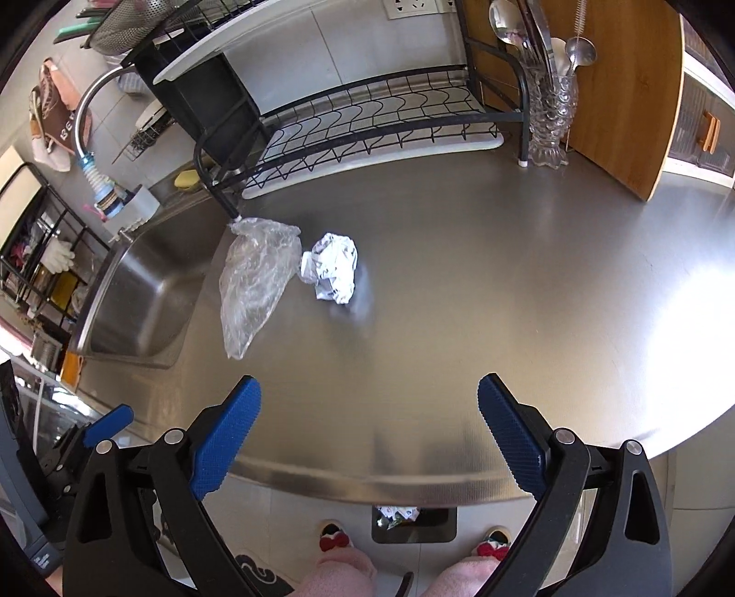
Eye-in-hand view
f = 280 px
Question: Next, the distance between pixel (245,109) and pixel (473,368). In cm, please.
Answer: 53.3 cm

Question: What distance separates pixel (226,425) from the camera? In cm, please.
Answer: 7.9 cm

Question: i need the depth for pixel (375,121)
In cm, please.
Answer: 34.9 cm

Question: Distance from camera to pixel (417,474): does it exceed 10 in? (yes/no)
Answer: no

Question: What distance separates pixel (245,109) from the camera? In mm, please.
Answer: 390 mm

